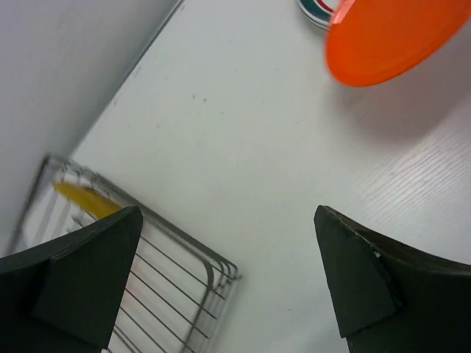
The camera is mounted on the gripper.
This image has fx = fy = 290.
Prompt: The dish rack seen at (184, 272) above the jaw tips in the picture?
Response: No.

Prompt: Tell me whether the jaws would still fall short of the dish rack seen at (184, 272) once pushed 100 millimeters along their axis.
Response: No.

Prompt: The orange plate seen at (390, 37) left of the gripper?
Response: No.

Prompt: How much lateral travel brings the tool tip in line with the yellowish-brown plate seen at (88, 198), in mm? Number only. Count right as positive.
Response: -199

